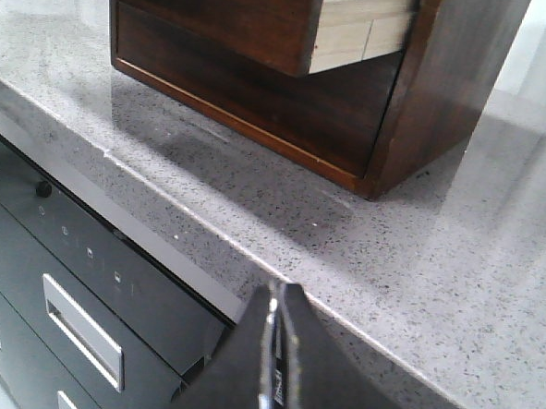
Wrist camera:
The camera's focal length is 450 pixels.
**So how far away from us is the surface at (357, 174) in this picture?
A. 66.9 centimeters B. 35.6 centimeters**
B. 35.6 centimeters

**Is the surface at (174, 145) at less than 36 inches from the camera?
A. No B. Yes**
B. Yes

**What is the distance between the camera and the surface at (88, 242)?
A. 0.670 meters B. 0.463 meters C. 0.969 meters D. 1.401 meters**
B. 0.463 meters

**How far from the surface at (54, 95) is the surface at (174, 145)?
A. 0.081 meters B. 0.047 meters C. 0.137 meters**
C. 0.137 meters

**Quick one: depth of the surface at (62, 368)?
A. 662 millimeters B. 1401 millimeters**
A. 662 millimeters

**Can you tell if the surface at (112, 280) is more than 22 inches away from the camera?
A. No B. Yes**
A. No

